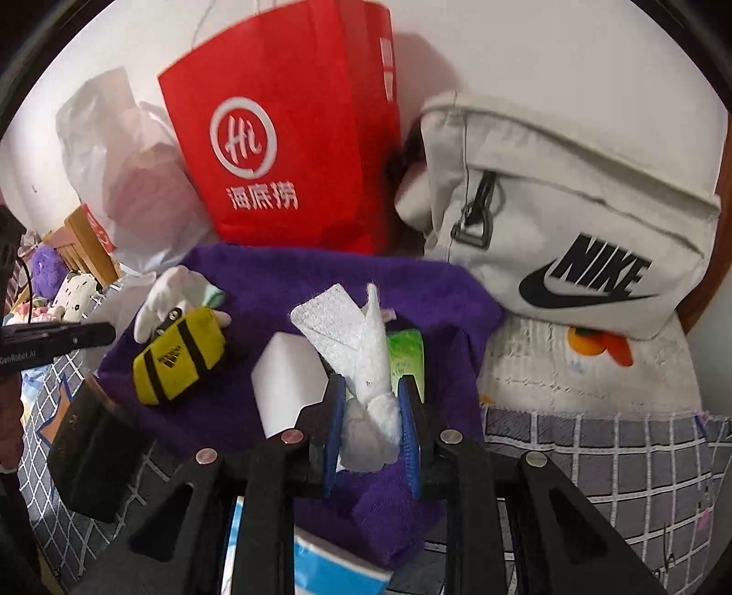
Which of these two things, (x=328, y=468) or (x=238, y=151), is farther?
(x=238, y=151)

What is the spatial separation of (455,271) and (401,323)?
61mm

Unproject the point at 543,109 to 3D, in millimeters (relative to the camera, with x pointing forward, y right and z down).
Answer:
(200, 184, -217)

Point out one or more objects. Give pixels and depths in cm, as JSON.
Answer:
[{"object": "white plush toy", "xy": [169, 297], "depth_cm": 24.4}, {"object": "white sponge block", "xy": [288, 380], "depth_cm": 15.2}, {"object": "green tissue pack", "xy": [407, 357], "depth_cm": 18.3}, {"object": "beige Nike bag", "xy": [572, 219], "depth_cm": 15.7}, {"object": "yellow pouch", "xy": [181, 357], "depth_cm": 20.1}, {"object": "white crumpled tissue", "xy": [373, 357], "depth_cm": 12.0}]

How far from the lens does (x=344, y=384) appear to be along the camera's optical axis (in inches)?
4.36

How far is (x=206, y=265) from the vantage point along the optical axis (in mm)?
300

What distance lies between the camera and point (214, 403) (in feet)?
0.644

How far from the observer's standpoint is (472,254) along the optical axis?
0.698 ft

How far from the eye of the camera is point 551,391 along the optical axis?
18.2cm

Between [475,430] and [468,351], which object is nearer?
[475,430]

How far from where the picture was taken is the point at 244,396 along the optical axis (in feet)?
0.661

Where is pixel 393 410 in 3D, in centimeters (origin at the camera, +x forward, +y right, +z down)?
(10.3, 0.8, 3.8)

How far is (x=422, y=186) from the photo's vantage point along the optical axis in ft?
0.757

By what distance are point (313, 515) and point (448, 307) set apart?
167 mm

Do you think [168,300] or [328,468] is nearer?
[328,468]

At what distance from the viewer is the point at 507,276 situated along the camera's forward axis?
20.7 cm

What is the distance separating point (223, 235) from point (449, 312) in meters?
0.295

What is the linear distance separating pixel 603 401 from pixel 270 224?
36.0 centimetres
